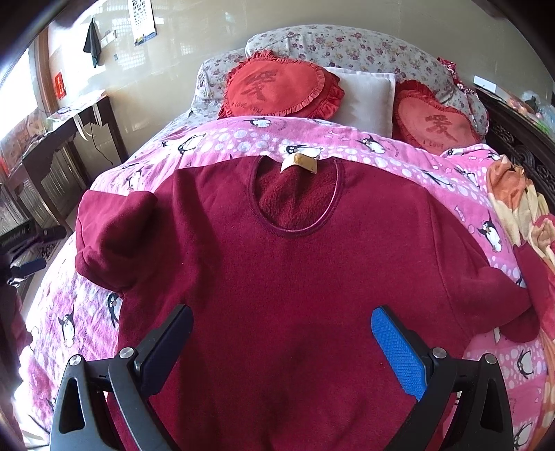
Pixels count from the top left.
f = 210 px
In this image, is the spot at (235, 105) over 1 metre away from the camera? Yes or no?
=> No.
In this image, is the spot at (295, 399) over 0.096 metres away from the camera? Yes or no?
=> Yes.
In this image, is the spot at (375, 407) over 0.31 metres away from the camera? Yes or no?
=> No.
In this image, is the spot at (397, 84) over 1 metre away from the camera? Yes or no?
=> No.
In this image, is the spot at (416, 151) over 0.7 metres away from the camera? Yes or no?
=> No.
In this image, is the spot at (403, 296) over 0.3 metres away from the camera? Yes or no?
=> No.
